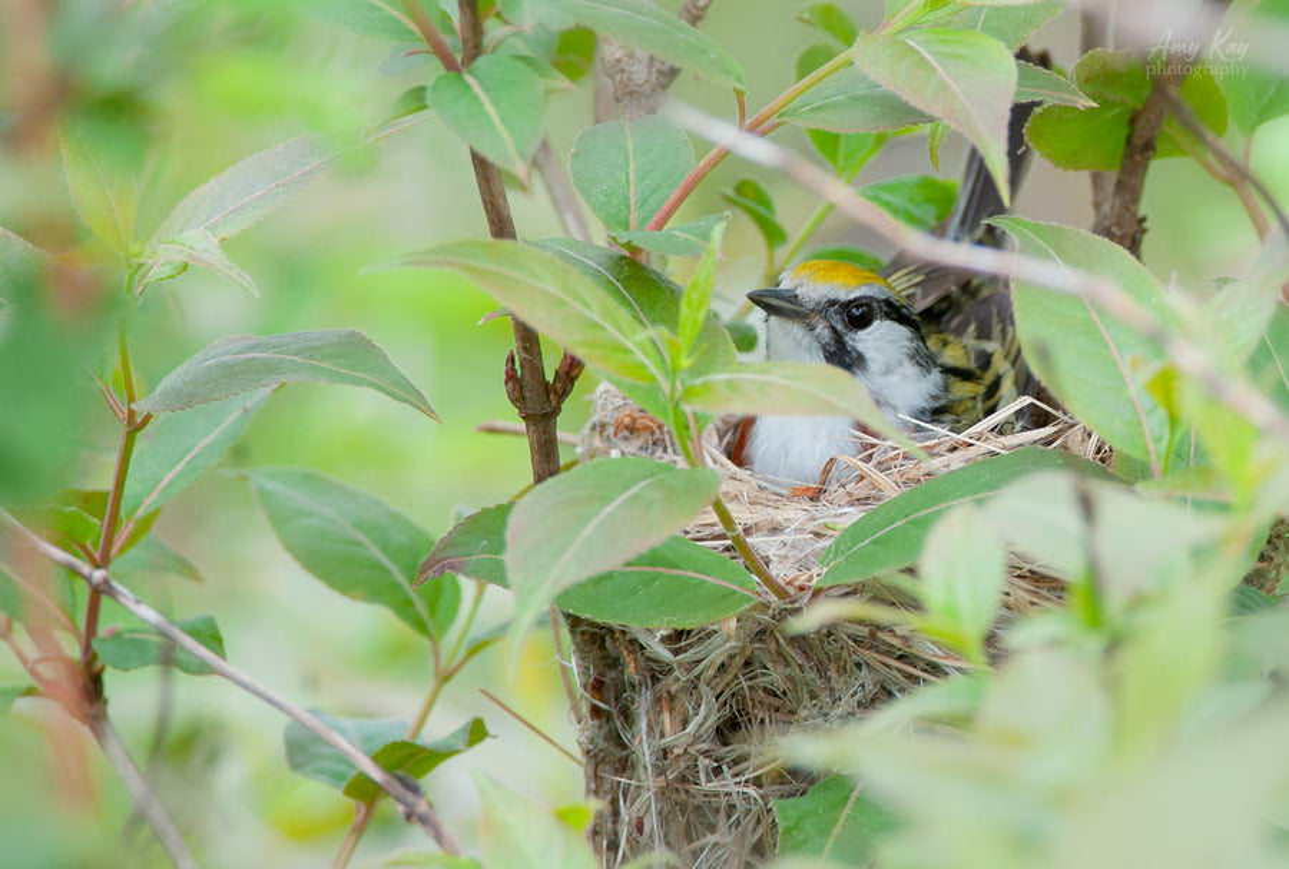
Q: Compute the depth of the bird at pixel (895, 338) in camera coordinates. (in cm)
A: 27.0cm.
